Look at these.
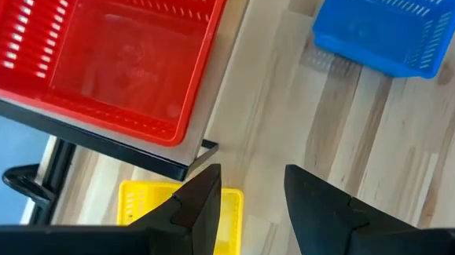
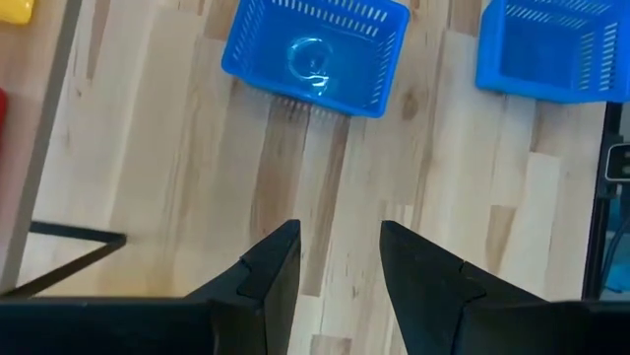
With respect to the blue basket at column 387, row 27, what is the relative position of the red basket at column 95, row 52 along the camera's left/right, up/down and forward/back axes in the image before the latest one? 0.341 m left, 0.078 m down, 0.134 m back.
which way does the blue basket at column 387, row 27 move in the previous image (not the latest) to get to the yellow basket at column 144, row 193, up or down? Down.
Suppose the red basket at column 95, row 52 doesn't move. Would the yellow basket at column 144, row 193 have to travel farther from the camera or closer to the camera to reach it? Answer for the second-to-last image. Closer.
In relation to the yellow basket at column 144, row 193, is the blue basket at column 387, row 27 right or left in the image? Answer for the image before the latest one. Right.
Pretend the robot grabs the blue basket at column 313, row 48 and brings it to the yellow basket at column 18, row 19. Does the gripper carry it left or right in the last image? Left.
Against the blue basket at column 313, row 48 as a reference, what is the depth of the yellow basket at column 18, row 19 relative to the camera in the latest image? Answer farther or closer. Closer.
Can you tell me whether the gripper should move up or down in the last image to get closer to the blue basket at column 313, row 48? Up.
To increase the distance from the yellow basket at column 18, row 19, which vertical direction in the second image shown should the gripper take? Down.
